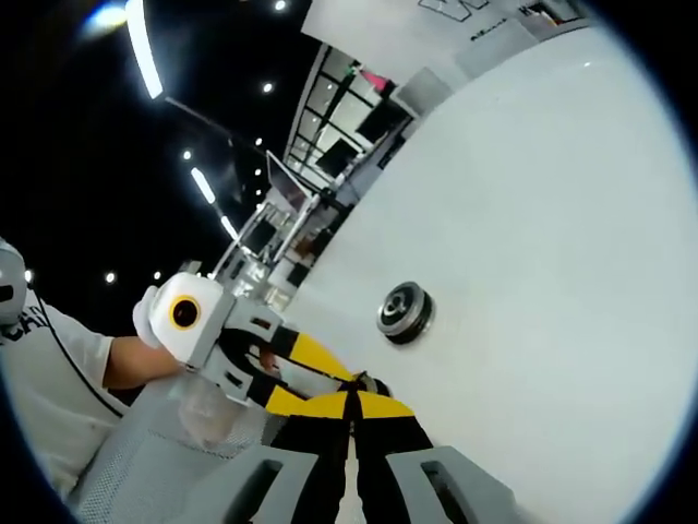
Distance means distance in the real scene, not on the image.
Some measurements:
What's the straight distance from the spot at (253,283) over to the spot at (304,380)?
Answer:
approx. 5.3 m
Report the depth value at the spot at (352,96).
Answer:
approx. 2.7 m
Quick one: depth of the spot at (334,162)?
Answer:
approx. 2.5 m
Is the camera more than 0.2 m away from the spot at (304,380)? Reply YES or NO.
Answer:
YES
